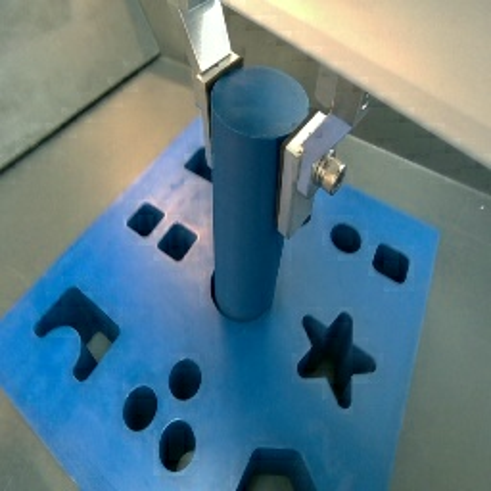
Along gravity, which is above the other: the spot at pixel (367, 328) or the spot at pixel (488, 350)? The spot at pixel (367, 328) is higher.
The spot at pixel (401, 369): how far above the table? Its height is 0.050 metres.
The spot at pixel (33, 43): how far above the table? It's 0.060 metres up.
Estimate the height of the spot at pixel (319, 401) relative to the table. It's 0.050 metres up.
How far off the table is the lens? The camera is at 0.216 metres.
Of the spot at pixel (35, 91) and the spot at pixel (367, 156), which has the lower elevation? The spot at pixel (367, 156) is lower.
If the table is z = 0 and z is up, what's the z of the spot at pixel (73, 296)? Its height is 0.046 metres.
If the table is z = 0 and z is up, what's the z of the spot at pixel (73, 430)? It's 0.052 metres up.
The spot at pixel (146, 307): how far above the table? It's 0.052 metres up.
